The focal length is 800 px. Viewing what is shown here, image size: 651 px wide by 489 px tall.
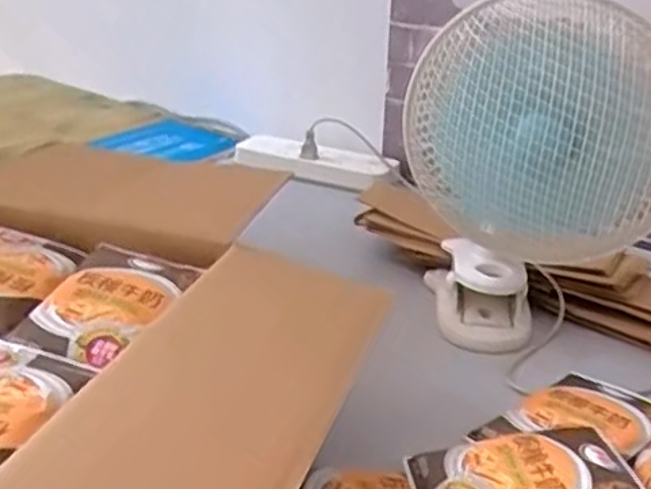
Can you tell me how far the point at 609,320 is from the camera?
71.7 cm

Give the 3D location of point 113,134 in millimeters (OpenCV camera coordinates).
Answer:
(-308, -159, 1169)

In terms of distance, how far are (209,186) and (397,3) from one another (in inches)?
15.74

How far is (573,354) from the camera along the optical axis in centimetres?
69.3

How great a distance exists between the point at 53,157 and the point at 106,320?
0.28 meters

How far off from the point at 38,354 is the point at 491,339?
0.37m

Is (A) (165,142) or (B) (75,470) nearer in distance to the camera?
(B) (75,470)

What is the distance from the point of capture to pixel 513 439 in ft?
1.68

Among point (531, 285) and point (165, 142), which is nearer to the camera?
point (531, 285)

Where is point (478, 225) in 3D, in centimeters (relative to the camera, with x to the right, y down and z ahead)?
(13.1, -1.6, 67.9)

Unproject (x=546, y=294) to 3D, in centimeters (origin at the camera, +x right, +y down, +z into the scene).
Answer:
(20.8, 4.7, 74.4)

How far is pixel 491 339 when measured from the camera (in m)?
0.69

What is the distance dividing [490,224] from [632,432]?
0.21 meters

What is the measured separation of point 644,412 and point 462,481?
0.17 m

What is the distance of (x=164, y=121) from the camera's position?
4.148 feet

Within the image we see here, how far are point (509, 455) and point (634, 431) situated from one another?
110 millimetres

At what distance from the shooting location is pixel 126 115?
4.105 feet

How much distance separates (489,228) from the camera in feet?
2.22

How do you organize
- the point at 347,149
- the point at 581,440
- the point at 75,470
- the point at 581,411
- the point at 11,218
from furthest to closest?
the point at 347,149 > the point at 11,218 > the point at 581,411 > the point at 581,440 > the point at 75,470

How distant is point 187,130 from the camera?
1.23 metres

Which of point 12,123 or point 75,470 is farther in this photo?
point 12,123

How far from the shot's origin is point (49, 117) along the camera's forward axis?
3.832 feet

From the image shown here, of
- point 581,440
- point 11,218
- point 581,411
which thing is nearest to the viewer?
point 581,440
